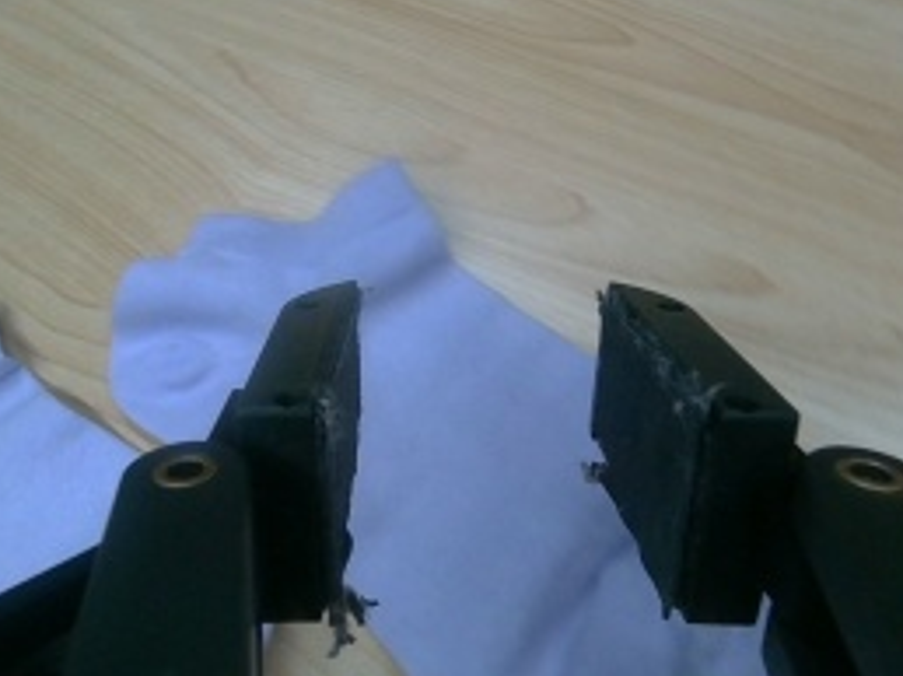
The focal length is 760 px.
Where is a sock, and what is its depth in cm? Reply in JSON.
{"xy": [516, 621], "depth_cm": 16.8}
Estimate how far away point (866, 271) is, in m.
0.191
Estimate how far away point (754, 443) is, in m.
0.071
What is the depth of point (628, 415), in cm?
9.3
